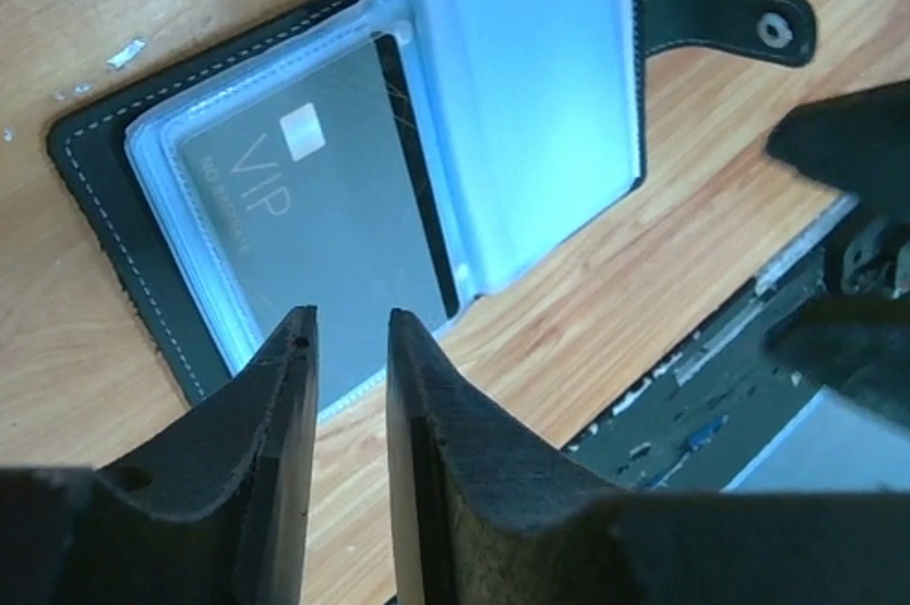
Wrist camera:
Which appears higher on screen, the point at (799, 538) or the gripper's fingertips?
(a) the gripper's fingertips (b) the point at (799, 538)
a
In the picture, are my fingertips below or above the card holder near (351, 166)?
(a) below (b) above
a
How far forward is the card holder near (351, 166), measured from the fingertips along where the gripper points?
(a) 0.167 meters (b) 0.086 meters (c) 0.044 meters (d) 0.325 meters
c
